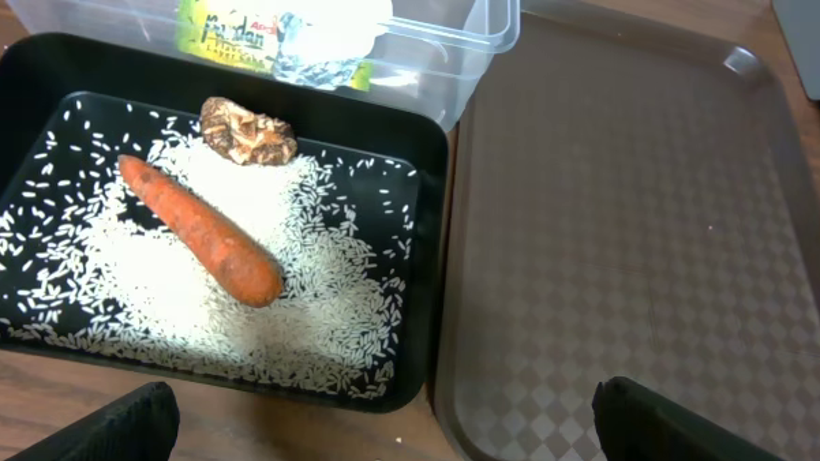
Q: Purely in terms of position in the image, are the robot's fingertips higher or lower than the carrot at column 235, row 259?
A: lower
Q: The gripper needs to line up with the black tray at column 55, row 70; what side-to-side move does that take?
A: 21.3 centimetres left
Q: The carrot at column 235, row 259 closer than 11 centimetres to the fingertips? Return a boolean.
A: false
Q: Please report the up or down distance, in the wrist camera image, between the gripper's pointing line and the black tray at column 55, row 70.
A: 5.0 centimetres up
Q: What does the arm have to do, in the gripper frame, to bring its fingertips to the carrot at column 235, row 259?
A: 8.1 centimetres left, 3.9 centimetres down, 13.9 centimetres forward
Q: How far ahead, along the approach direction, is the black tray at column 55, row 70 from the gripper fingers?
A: 23.1 centimetres
